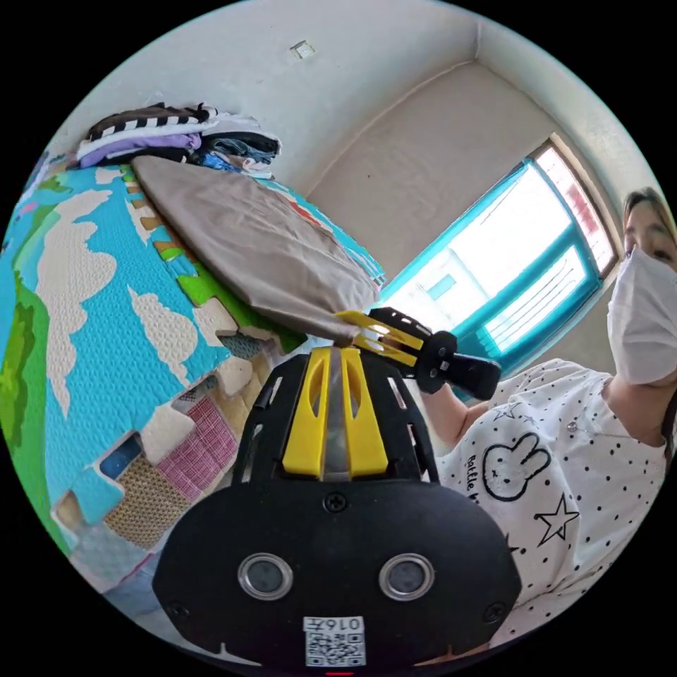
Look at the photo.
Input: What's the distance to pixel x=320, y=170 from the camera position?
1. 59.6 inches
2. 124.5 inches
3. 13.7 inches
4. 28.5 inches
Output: 1.
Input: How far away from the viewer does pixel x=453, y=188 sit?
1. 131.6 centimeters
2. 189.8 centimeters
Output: 1.
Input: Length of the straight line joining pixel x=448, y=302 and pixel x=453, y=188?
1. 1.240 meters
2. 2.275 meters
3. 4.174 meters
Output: 1.
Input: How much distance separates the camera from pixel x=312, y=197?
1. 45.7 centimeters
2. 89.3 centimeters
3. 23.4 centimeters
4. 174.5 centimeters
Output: 4.
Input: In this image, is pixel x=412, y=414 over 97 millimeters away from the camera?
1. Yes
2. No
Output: 2.
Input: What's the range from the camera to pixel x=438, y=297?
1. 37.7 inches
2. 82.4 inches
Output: 2.
